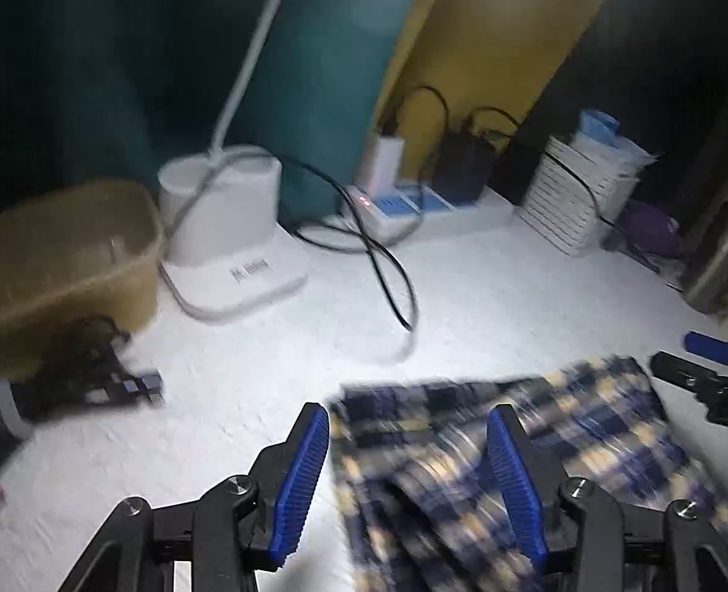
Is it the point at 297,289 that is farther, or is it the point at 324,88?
the point at 297,289

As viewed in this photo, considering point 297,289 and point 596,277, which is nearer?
point 297,289

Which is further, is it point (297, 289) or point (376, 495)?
point (297, 289)

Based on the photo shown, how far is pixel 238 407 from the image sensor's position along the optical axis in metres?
0.191

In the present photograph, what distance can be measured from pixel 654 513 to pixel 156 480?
19.4 cm

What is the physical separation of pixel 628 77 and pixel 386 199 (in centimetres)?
47.0

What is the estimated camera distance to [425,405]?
203 mm

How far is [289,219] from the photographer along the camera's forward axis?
316 mm

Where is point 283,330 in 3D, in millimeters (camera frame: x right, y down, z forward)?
(-52, 22, 239)

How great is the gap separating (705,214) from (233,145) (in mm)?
849

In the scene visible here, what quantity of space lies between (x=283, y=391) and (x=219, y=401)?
0.037 meters

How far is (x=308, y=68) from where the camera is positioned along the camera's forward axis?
0.663ft

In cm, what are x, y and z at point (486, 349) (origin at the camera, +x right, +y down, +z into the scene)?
(8.9, 3.8, 26.4)

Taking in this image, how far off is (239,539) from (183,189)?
208 mm

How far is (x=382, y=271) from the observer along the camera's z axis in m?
0.304

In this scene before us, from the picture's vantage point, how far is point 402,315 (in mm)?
264

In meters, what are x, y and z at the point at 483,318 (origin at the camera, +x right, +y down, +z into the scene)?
(0.094, 0.018, 0.289)

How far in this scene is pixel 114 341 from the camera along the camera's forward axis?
0.574ft

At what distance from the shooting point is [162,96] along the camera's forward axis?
20.0 cm

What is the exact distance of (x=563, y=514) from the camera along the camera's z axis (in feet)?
0.205

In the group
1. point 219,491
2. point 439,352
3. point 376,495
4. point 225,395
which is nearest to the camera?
point 219,491

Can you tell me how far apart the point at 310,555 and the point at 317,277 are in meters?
0.193

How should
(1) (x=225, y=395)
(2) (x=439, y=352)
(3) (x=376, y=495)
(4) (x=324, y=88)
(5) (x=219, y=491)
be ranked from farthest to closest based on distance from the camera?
(2) (x=439, y=352) > (4) (x=324, y=88) > (1) (x=225, y=395) > (3) (x=376, y=495) > (5) (x=219, y=491)
